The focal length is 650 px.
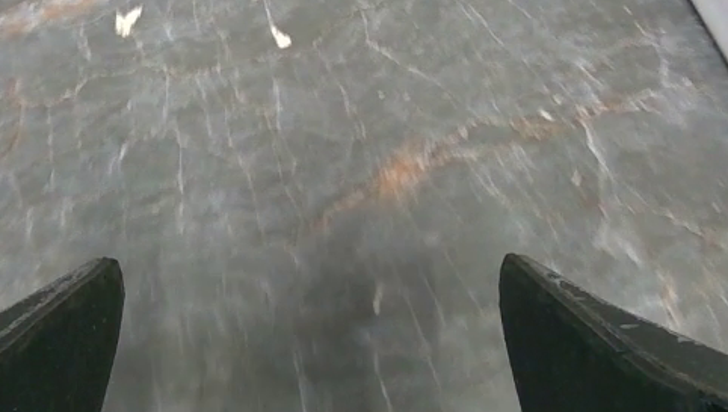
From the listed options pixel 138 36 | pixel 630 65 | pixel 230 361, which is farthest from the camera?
pixel 630 65

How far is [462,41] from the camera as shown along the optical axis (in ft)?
0.69

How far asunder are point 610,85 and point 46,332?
0.588 feet

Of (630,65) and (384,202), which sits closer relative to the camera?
(384,202)

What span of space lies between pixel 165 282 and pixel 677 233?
14.9 centimetres

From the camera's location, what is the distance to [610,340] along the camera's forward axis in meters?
0.10

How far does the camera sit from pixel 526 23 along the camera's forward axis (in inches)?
8.44

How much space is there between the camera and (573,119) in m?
0.21

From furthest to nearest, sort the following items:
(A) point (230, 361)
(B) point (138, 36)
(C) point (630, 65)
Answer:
(C) point (630, 65) > (B) point (138, 36) > (A) point (230, 361)

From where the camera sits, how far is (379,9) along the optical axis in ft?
0.68

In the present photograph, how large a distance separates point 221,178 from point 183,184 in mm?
11

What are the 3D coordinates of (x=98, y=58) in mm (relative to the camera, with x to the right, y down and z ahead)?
(-80, -45, 190)

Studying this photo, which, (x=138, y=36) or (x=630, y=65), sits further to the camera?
(x=630, y=65)

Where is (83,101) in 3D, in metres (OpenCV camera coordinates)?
(-0.083, -0.031, 0.186)

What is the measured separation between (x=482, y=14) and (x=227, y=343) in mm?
130

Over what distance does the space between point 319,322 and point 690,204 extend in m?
0.12

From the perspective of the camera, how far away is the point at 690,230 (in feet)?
0.66

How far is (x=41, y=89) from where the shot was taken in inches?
7.29

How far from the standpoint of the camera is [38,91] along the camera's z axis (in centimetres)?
18.5

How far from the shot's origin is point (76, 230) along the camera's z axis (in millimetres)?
175

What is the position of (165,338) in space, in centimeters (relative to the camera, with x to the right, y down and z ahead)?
(-5.3, 3.5, 17.0)

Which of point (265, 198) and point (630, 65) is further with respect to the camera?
point (630, 65)

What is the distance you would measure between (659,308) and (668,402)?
0.12 metres
